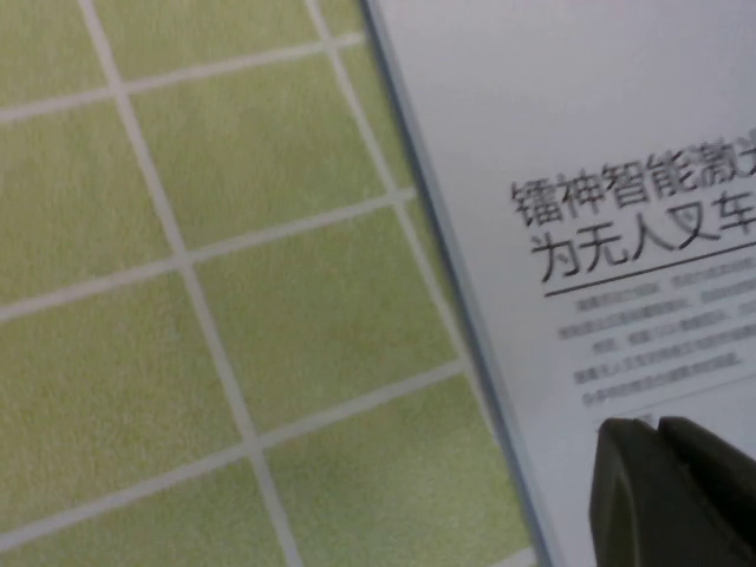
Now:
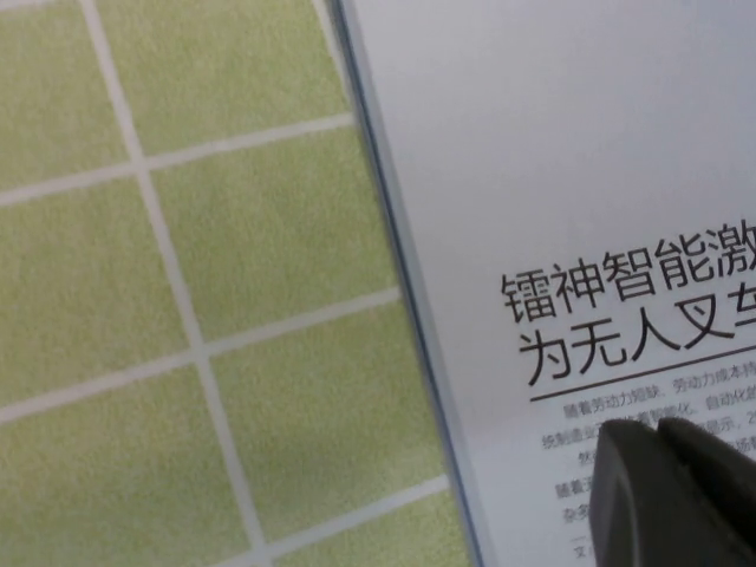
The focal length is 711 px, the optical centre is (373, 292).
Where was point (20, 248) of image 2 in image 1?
[3, 165]
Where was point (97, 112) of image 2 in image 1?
[76, 42]
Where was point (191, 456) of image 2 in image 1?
[179, 356]
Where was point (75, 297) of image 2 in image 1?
[58, 209]
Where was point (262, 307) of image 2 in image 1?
[243, 218]
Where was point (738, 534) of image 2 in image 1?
on the gripper
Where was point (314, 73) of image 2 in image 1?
[284, 8]
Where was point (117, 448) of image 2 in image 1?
[104, 349]
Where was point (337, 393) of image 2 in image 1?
[319, 297]
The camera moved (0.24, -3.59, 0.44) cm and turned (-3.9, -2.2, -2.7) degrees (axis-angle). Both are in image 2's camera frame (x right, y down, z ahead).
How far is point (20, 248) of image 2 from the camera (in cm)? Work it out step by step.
Match in image 1: (3, 165)
Lens distortion: small
With the camera's turn undone = (3, 165) rotated by (3.9, 2.2, 2.7) degrees = (39, 101)
Shift in y = 101 − 248 = -147 px
Pixels from centre = 101 − 292 = -191 px
Depth = (focal length × move down − pixels from centre × move ahead) / shift = (711 × (-3.59) − (-191) × 0.44) / (-147) = (-2552.49 − (-84.04)) / (-147) = -2468.45 / (-147) = 16.8 cm
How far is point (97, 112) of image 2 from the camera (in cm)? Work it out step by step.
Match in image 1: (76, 42)
Lens distortion: small
With the camera's turn undone = (76, 42) rotated by (3.9, 2.2, 2.7) degrees = (113, -23)
Shift in y = -23 − 112 = -135 px
Pixels from centre = -23 − 292 = -315 px
Depth = (focal length × move down − pixels from centre × move ahead) / shift = (711 × (-3.59) − (-315) × 0.44) / (-135) = (-2552.49 − (-138.6)) / (-135) = -2413.89 / (-135) = 17.9 cm
